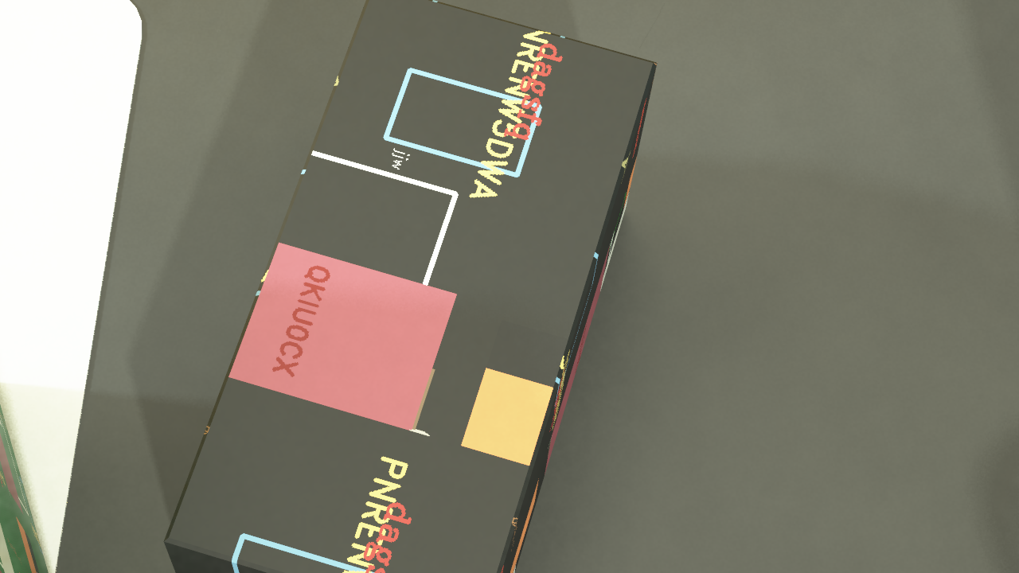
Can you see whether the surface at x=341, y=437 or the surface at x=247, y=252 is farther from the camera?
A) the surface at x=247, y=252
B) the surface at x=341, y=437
A)
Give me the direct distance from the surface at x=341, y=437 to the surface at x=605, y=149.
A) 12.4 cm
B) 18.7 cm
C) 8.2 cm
C)
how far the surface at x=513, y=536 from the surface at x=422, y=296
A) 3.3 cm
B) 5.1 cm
B)
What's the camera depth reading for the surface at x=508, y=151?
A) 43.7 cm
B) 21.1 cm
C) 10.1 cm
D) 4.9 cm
A)
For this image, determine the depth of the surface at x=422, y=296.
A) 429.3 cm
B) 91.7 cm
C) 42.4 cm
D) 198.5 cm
C)
